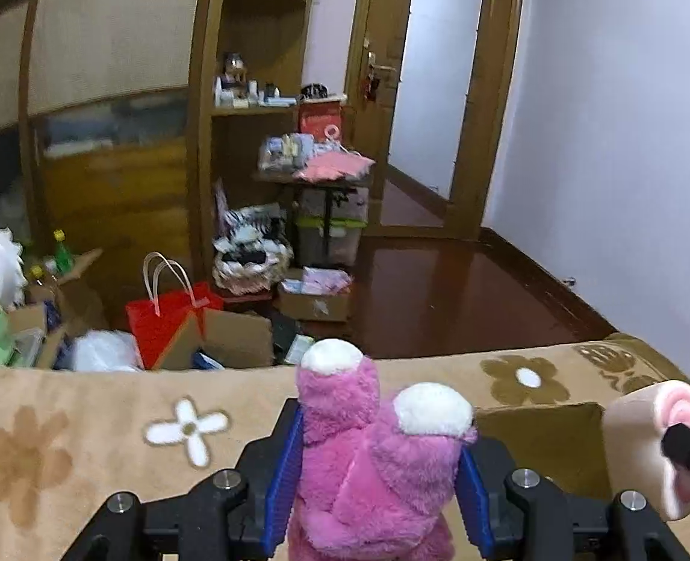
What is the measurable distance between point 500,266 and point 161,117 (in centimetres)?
182.1

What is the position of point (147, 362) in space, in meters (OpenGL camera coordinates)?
(-0.479, -0.185, -0.788)

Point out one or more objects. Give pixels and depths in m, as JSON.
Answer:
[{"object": "pink plush", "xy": [375, 480], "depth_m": 0.089}]

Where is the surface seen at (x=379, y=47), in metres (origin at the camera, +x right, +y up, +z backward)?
(0.141, 1.151, -1.571)

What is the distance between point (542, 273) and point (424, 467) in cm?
189.6

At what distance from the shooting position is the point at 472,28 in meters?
1.601

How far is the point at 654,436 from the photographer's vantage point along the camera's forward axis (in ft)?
0.421

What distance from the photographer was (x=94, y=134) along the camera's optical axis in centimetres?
105.1

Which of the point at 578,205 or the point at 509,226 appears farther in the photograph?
the point at 509,226

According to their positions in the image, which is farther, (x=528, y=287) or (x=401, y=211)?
(x=401, y=211)

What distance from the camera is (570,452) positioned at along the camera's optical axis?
0.264 meters

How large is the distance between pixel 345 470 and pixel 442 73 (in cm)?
207.0

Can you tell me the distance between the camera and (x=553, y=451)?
10.66 inches

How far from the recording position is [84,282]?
0.954m

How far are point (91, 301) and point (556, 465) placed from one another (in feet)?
4.132

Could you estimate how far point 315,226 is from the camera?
1.515m

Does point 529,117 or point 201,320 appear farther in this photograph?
point 529,117

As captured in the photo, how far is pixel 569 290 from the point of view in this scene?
1.516 m
